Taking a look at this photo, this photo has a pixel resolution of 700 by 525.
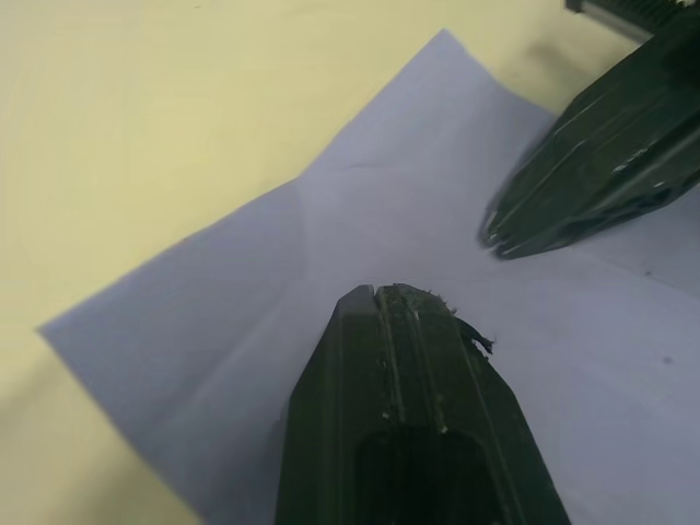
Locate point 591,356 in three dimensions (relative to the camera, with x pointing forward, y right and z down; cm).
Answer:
(9.1, 5.1, 2.0)

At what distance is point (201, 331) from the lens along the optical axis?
8.7 centimetres

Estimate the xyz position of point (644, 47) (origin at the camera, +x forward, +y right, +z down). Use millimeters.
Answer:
(93, 64, -47)

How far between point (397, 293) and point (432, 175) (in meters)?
0.05

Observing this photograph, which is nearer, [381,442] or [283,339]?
[381,442]

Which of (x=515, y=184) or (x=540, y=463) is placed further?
(x=515, y=184)

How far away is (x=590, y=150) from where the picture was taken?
0.09 m

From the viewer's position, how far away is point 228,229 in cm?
9.9

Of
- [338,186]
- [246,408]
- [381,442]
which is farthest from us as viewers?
[338,186]

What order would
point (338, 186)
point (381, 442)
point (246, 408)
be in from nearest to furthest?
1. point (381, 442)
2. point (246, 408)
3. point (338, 186)

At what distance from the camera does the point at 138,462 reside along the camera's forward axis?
7.3cm

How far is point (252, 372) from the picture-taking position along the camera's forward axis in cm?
8.3

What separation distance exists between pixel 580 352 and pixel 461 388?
0.147 feet

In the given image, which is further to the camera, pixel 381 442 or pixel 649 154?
pixel 649 154

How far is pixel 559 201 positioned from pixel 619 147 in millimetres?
16

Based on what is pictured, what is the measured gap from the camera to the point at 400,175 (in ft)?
0.40

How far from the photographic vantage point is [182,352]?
8.4 centimetres

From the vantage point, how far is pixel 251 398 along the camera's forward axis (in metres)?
0.08

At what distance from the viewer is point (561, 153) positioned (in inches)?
3.82

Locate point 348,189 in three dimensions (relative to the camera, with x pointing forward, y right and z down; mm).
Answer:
(118, -1, -20)

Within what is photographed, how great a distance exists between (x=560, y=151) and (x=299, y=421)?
0.268 ft
